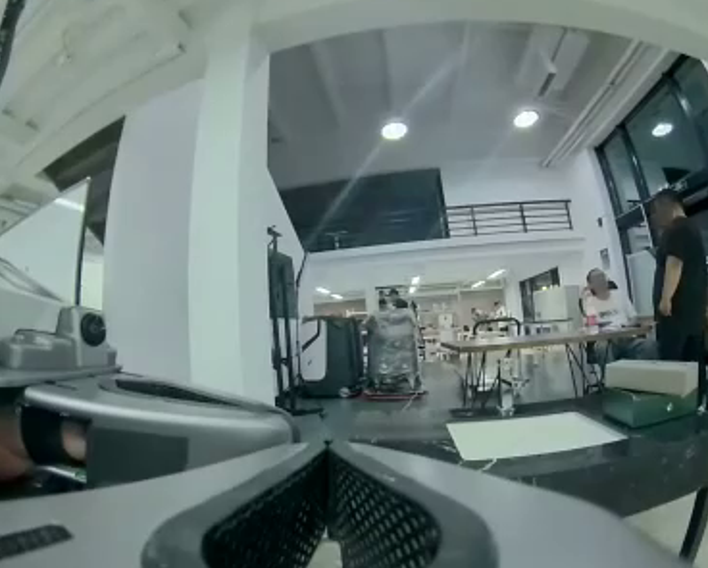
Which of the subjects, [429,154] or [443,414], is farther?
[429,154]

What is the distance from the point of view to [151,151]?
1.372 meters

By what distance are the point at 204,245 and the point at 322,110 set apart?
4.923m

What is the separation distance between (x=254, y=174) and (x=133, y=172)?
94.9 cm

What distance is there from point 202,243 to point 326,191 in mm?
5616

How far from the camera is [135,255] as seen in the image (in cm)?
134.5

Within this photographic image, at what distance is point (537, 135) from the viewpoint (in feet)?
17.937

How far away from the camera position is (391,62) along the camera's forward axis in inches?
158.34

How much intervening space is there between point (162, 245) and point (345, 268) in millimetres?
4882

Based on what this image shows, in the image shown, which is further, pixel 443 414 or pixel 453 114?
pixel 453 114

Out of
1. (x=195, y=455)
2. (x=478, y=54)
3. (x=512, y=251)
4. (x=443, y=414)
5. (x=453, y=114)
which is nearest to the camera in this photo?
(x=195, y=455)

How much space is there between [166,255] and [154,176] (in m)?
0.468

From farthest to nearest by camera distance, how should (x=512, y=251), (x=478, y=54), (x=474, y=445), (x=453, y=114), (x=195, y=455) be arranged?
(x=512, y=251) > (x=453, y=114) > (x=478, y=54) > (x=474, y=445) > (x=195, y=455)

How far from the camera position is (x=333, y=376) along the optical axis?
327.9 centimetres

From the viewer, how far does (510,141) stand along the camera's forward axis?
5.703 m

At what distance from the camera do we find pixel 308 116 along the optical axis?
4922 millimetres

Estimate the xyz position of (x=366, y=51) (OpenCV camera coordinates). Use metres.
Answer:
(0.237, -3.556, 3.798)

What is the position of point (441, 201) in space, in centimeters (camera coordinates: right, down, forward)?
(186.6, -176.0, 599.0)

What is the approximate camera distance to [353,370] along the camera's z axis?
3.359m

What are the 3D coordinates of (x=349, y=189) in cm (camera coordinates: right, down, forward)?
(-9.2, -205.7, 618.6)

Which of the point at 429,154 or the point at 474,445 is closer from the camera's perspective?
the point at 474,445

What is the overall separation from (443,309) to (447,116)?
3852 mm

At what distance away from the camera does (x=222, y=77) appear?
1034 millimetres
